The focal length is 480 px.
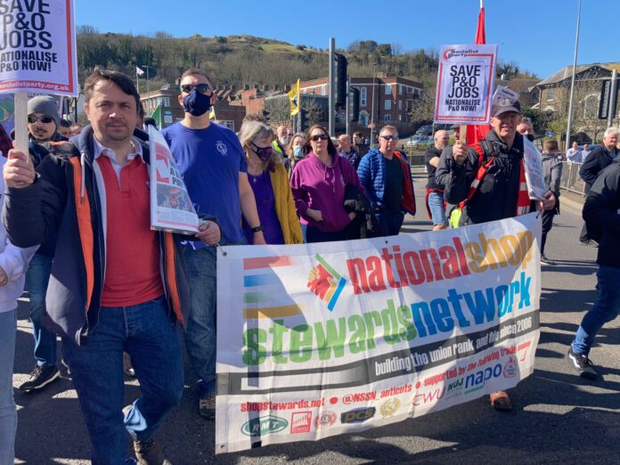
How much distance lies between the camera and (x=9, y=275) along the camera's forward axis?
2.07 m

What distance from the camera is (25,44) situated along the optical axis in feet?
6.45

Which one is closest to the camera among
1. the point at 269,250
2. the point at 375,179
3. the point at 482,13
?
the point at 269,250

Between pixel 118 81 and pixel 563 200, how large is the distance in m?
16.2

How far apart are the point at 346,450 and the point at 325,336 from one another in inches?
30.3

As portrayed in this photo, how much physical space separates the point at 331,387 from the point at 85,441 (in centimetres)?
161

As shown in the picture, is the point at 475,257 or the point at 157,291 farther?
the point at 475,257

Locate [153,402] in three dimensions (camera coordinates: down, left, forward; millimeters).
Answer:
(860, 792, 2432)

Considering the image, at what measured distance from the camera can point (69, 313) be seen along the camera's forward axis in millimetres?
2105

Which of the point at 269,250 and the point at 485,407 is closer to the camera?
the point at 269,250

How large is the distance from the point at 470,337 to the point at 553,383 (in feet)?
3.95

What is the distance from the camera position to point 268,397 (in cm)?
255

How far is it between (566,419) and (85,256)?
3141mm

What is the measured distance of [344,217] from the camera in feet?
15.0

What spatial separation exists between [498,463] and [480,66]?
2923 millimetres

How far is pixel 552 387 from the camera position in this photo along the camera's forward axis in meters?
3.69

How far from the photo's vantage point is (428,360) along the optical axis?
290 cm

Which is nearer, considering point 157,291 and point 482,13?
point 157,291

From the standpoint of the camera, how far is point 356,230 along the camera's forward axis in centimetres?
471

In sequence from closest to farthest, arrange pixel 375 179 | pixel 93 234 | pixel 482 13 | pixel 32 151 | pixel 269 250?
pixel 93 234 < pixel 269 250 < pixel 32 151 < pixel 482 13 < pixel 375 179

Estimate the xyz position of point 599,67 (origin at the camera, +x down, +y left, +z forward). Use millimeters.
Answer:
(-18473, -32414, 53625)

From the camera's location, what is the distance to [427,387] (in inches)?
114

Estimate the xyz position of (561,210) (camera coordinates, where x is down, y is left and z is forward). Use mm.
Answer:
(-629, -7254, 13828)
